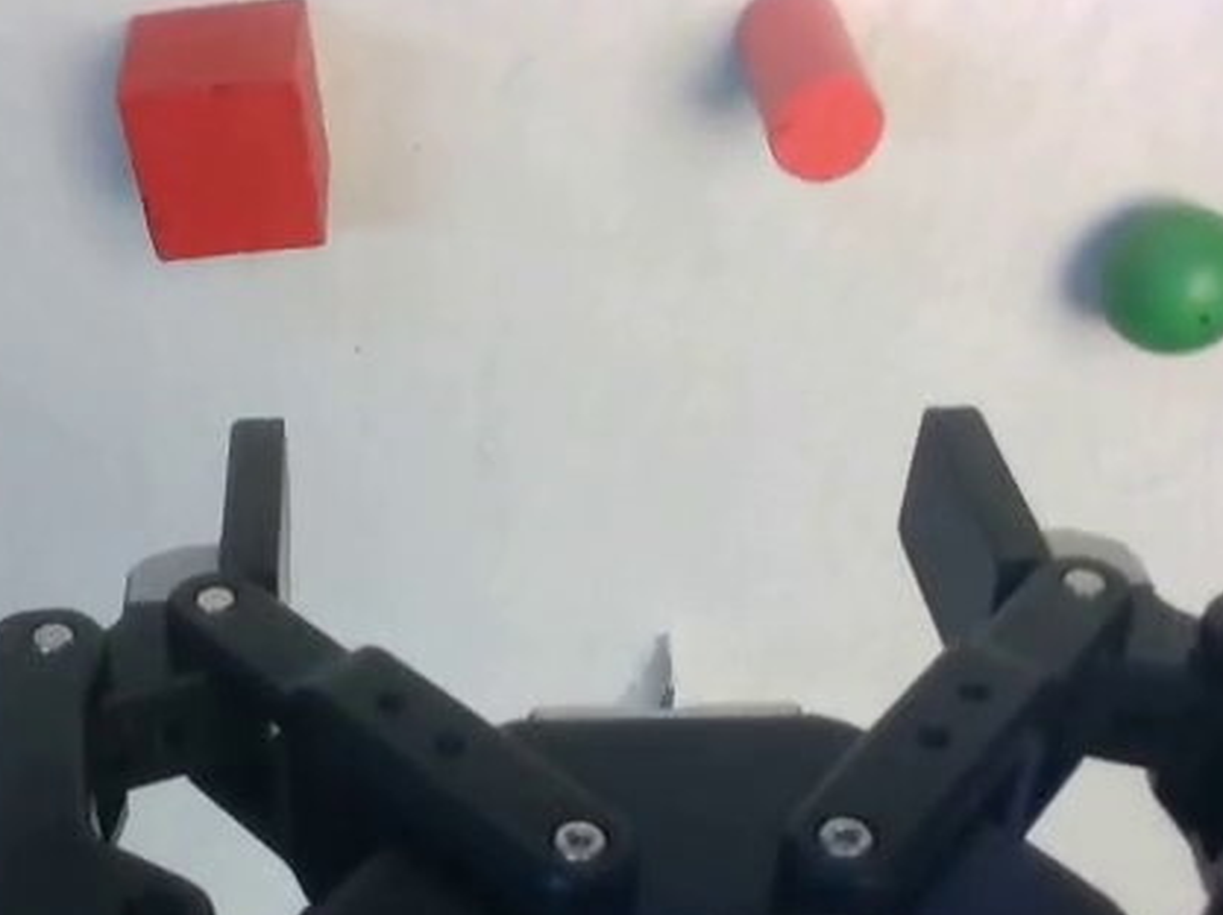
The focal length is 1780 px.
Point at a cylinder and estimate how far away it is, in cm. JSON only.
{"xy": [805, 71], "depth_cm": 46.1}
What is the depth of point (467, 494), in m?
0.615
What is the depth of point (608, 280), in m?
0.558
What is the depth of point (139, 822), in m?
0.731
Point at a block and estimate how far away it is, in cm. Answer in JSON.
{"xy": [218, 83], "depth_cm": 46.5}
